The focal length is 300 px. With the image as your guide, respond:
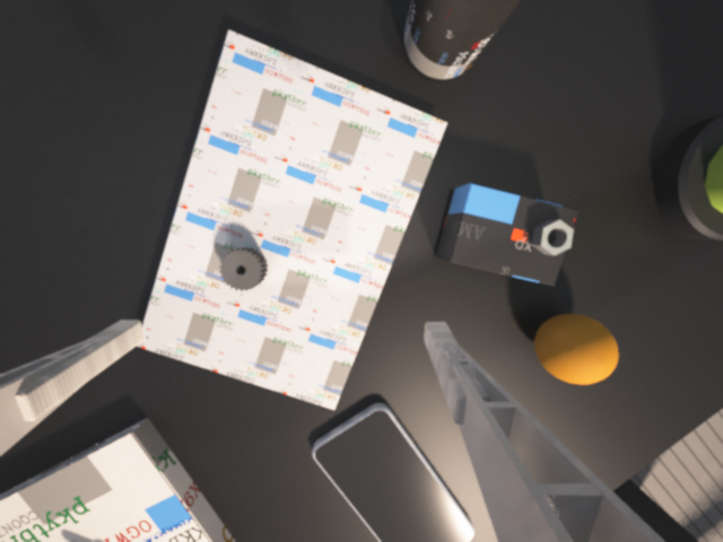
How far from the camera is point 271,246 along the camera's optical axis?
0.21 meters

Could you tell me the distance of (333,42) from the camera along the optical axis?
20.5 centimetres

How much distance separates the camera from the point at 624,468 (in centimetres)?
26.3

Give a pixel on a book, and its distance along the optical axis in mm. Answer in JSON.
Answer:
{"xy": [301, 208], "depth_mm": 209}

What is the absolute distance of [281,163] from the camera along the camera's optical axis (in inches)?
8.03

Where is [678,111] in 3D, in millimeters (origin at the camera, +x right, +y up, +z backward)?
(231, 117, -221)

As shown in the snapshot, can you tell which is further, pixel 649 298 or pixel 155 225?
pixel 649 298

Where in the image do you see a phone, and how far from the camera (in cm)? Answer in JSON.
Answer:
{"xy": [390, 480], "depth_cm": 24.7}

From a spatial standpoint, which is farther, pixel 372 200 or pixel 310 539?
pixel 310 539

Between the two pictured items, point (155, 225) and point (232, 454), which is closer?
point (155, 225)

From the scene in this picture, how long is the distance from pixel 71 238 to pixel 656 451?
0.50m

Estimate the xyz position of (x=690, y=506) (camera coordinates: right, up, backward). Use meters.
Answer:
(1.155, -0.826, -1.059)

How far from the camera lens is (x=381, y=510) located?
0.822 ft

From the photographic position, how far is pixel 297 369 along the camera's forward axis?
22.6cm

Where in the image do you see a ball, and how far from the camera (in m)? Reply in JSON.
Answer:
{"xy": [576, 349], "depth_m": 0.197}

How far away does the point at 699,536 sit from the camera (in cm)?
108.0

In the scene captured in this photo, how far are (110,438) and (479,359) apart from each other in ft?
0.99

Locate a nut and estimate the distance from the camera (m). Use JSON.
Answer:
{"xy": [559, 241], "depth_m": 0.193}

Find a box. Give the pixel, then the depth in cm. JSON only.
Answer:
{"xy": [501, 233], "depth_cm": 19.6}

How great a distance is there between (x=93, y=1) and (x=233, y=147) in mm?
128

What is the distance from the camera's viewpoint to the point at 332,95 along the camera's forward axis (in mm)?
199

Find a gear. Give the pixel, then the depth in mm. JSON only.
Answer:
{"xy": [236, 270], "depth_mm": 201}

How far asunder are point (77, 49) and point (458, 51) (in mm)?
246
